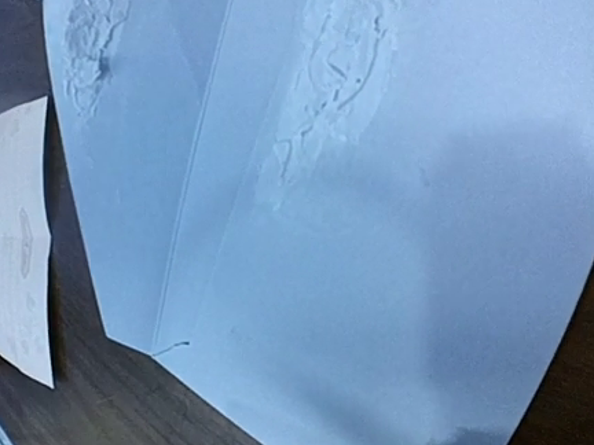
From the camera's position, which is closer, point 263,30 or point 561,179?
point 561,179

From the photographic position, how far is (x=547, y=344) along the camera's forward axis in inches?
3.28

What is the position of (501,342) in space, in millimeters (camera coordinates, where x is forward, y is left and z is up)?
(89, -43, -25)

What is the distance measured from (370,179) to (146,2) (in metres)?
0.087

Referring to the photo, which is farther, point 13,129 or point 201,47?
point 13,129

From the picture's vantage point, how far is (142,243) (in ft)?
0.480

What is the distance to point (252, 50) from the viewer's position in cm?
12.4

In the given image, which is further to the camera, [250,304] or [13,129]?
[13,129]

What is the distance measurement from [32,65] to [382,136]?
0.198 meters

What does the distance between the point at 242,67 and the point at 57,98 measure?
59 mm

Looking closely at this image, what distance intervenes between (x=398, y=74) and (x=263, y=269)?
0.060 meters

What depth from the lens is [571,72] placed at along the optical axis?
0.080 m

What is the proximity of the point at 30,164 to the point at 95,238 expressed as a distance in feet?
0.280

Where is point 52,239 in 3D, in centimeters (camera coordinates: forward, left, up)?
(19.1, 11.0, -0.7)

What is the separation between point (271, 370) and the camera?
122 mm

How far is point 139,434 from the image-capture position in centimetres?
16.0

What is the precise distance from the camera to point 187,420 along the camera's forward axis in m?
0.143

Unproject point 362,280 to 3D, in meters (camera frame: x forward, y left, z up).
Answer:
(0.107, -0.015, -0.013)

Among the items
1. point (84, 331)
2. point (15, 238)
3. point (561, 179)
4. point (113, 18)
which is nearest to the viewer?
point (561, 179)

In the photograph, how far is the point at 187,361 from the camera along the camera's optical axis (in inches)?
5.55

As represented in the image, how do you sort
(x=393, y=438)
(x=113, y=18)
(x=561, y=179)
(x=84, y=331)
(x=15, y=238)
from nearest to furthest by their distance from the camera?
(x=561, y=179) < (x=393, y=438) < (x=113, y=18) < (x=84, y=331) < (x=15, y=238)

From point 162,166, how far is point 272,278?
2.03 inches

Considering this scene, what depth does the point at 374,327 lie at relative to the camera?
0.105 meters
